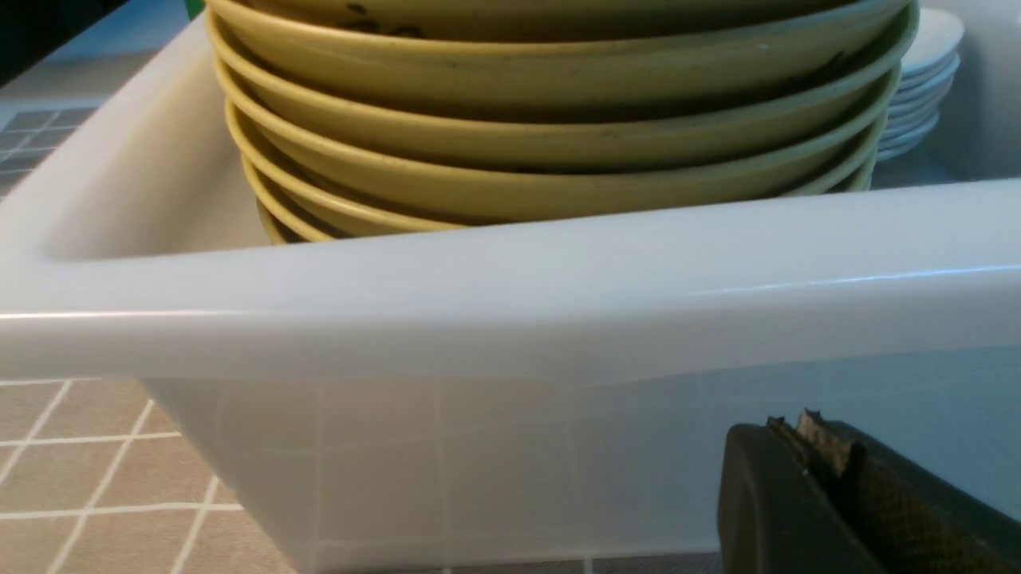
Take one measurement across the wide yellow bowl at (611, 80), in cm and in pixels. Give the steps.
Real size ≈ 13.4 cm
Opposite edges: (265, 60), (845, 60)
Size in the image = 845 - 265 = 580 px
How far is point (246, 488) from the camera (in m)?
0.206
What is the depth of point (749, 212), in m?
0.136
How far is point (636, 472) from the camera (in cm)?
19.8
